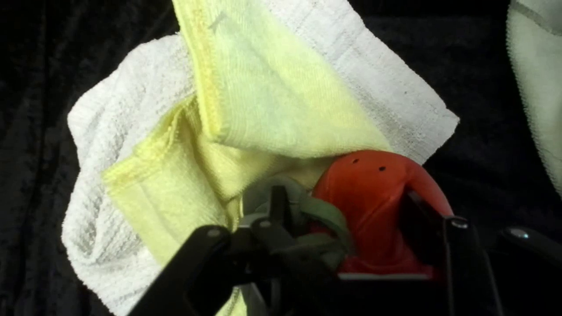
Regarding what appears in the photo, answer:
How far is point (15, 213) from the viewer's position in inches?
10.49

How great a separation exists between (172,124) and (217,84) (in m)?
0.035

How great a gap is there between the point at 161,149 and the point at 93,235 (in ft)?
0.321

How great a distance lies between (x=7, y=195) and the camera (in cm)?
27.0

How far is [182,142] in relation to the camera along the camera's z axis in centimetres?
17.4

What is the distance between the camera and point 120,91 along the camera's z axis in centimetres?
22.4

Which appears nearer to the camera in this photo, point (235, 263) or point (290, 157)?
point (235, 263)

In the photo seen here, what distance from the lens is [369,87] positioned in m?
0.217

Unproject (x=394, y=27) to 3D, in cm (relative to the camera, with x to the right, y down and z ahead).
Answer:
(7.7, -9.1, 22.1)

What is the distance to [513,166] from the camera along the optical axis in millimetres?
203

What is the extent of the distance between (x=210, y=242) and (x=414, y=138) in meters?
0.152

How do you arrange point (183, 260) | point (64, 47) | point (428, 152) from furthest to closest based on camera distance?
point (64, 47)
point (428, 152)
point (183, 260)

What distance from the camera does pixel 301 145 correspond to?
0.171m

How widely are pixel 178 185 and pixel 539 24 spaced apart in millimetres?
237

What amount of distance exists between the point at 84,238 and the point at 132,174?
7.3 cm

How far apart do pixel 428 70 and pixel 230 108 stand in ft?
0.463

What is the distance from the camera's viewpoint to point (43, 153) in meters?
0.267

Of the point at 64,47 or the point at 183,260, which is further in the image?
the point at 64,47

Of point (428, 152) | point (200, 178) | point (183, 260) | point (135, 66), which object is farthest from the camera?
point (135, 66)

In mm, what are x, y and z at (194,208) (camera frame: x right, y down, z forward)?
(-48, 27, 177)

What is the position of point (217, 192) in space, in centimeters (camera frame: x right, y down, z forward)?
(-3.8, 1.9, 18.6)

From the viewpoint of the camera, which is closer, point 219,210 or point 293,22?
point 219,210

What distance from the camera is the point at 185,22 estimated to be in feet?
0.534
